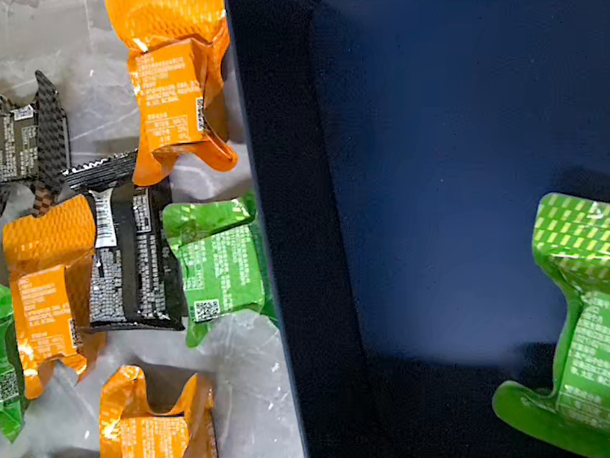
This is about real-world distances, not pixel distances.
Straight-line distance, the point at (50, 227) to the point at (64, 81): 7.3 cm.
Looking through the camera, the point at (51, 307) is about 29.7 cm away.
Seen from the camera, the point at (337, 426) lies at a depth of 20.1 cm.
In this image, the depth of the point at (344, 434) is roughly 20.6 cm.
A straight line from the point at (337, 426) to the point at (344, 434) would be 0.7 cm long.
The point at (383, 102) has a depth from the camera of 22.2 cm.
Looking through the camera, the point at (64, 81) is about 31.1 cm away.
